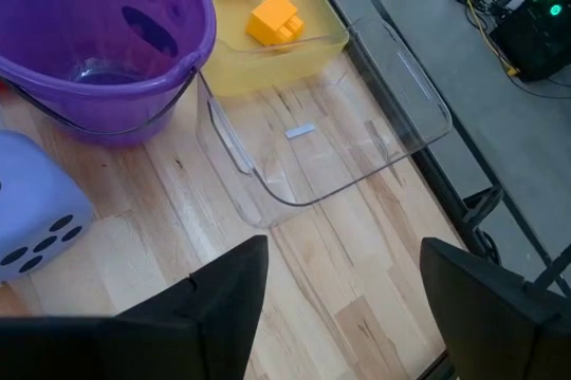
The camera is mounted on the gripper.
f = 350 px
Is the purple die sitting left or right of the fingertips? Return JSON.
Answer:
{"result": "left"}
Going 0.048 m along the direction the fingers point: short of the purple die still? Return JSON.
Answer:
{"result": true}
